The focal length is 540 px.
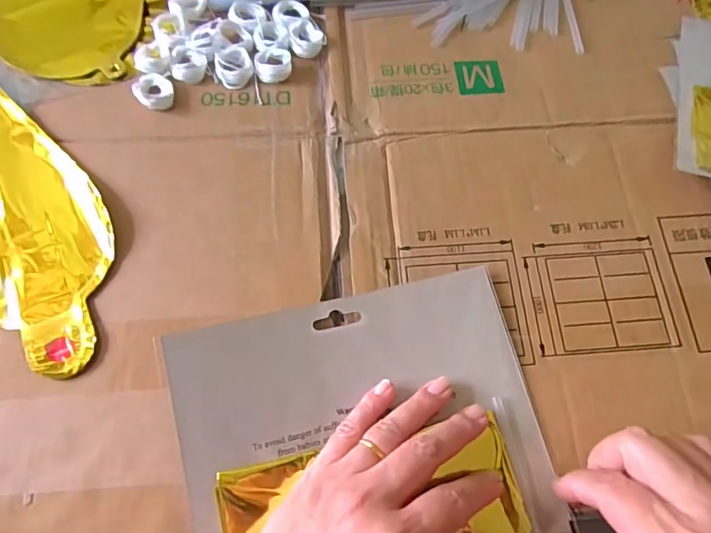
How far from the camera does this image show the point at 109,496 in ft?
0.94

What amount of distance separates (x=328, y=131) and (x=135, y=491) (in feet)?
0.83

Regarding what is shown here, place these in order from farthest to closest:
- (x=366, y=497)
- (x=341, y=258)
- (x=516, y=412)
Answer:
(x=341, y=258), (x=516, y=412), (x=366, y=497)

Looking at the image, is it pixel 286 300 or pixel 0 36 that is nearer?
pixel 286 300

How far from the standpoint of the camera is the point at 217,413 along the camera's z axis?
29.3 cm

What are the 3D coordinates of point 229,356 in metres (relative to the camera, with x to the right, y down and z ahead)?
(-0.070, 0.050, 0.303)

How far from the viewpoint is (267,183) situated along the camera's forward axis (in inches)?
14.29

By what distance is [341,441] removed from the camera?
0.28 metres

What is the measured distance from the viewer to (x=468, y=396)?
0.31m

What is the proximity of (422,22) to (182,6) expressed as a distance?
18.8 centimetres

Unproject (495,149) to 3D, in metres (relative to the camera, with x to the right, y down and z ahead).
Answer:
(0.097, -0.081, 0.371)

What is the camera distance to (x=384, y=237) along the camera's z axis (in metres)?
0.35

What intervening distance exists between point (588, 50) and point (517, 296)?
215mm

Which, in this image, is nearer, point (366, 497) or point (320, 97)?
point (366, 497)

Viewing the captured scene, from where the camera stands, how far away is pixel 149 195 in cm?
35.9

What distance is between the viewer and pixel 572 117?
0.38m

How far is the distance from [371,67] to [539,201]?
0.529 ft

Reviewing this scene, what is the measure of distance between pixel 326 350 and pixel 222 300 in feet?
0.23

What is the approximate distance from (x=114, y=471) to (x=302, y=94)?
27.5 centimetres

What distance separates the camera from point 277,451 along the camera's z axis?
0.29m

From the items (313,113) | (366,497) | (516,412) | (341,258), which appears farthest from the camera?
(313,113)

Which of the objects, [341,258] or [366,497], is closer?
[366,497]

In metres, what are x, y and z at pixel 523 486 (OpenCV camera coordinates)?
(0.091, 0.119, 0.292)
